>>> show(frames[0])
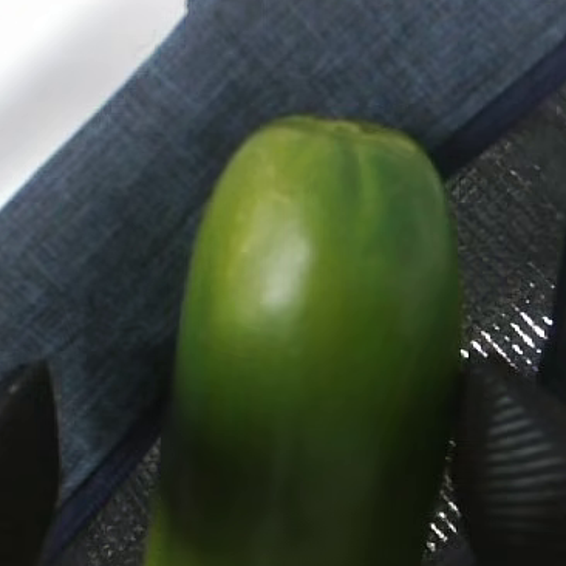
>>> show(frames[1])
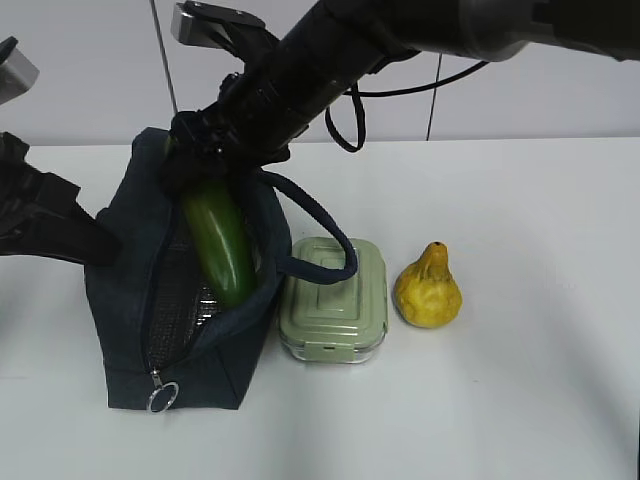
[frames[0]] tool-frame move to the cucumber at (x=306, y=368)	0.7 cm to the right, then 1.3 cm up, then 0.8 cm back
